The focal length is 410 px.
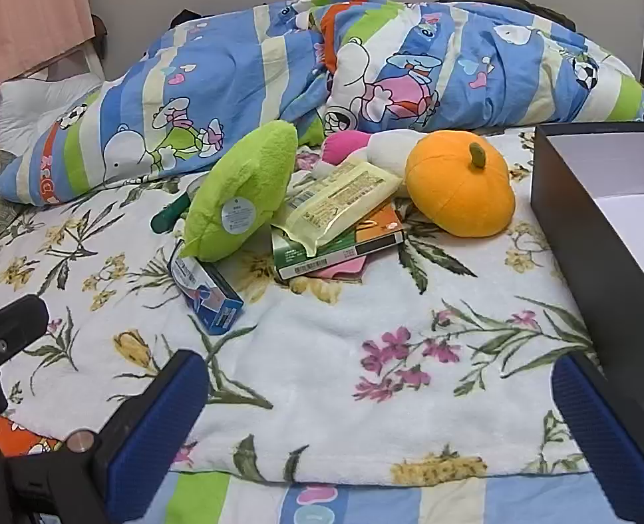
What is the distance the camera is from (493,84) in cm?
59.4

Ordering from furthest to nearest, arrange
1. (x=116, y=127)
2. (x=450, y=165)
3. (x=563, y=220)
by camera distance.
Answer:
(x=116, y=127), (x=450, y=165), (x=563, y=220)

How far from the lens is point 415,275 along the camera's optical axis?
41.6cm

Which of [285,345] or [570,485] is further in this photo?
[285,345]

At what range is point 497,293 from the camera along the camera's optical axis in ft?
1.24

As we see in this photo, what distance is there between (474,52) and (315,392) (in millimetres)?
627

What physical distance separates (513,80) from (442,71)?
0.407ft

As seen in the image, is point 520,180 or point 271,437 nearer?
point 271,437

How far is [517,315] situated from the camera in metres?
0.35

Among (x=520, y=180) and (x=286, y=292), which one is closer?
(x=286, y=292)

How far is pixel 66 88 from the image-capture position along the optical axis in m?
1.26

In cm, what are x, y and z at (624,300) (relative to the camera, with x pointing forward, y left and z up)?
(24.2, -22.2, -3.3)

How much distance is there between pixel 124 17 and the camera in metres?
1.31

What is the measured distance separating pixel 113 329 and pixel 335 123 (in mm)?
477

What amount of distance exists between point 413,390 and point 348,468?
8.7 centimetres

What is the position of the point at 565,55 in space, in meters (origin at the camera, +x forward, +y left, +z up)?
(0.568, -0.427, 0.371)

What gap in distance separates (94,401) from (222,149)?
55.1 cm

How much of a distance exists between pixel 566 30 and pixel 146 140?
106.8 centimetres

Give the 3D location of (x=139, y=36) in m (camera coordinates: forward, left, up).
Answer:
(1.370, 0.786, 0.889)

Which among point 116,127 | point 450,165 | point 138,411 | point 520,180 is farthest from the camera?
point 116,127

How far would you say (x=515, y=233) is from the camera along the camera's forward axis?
43.6 cm

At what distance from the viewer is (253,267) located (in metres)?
0.48

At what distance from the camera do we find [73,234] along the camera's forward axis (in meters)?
0.67
